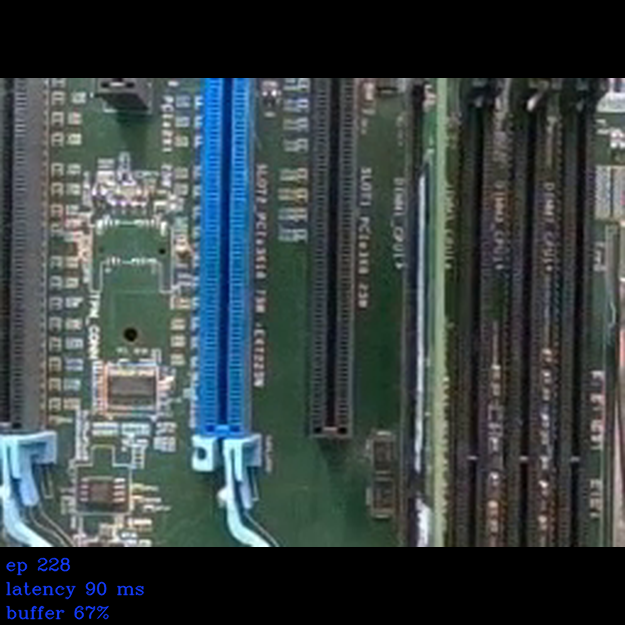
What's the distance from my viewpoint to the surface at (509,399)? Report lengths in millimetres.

190 mm.

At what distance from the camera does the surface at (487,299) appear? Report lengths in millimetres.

192 mm.

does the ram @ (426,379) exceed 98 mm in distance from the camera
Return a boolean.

True

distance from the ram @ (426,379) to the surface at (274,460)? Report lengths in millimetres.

38 mm.

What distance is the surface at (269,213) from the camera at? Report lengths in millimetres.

198 mm.

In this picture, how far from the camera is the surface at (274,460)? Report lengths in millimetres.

194 mm.

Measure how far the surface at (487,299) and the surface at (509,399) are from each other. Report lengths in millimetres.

21 mm.

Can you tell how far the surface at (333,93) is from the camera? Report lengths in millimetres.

194 mm.

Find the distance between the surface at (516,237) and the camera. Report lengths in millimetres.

193 mm.

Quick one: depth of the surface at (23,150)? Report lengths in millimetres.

193 mm.

